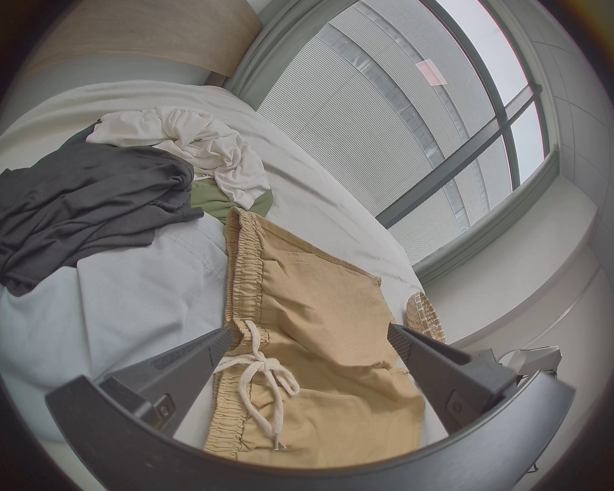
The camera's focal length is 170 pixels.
Question: The point at [207, 208] and the point at [239, 240]: which one is nearer to the camera?
Answer: The point at [239, 240].

Question: What is the true 3D distance from the point at [207, 208] to the point at [401, 149]? Measure in millimetres.
Answer: 1381 mm.

Question: Any idea how far the point at [272, 240] is from the point at [374, 271]? Measure in millimetres.
Answer: 403 mm.

Question: What's the depth to the point at [401, 149]? Measure in millimetres.
Answer: 1047 mm.

